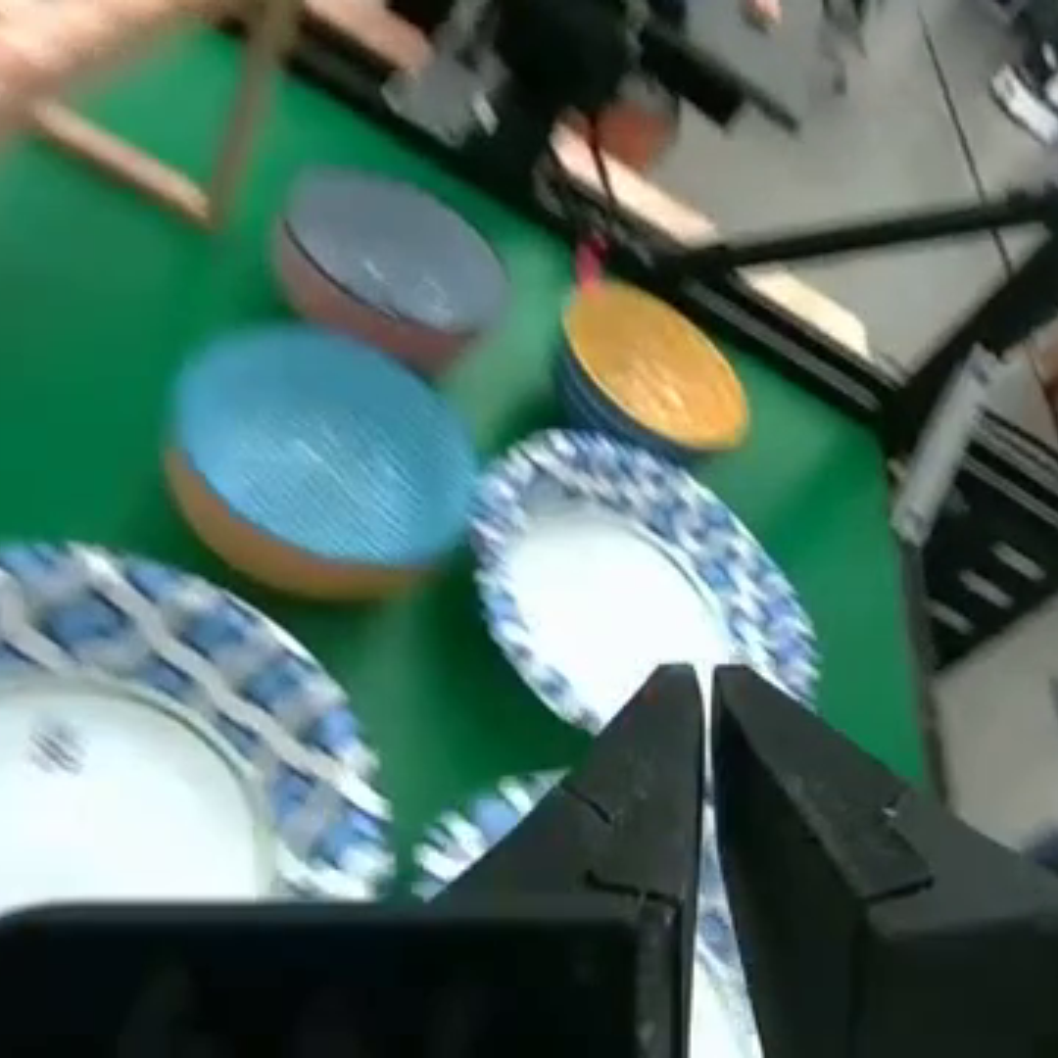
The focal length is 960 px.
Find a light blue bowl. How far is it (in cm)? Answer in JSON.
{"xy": [321, 439], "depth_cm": 41.0}
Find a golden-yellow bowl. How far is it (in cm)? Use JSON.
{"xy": [653, 362], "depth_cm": 58.0}
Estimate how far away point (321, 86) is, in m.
0.630
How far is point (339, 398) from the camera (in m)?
0.411
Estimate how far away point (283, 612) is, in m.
0.385
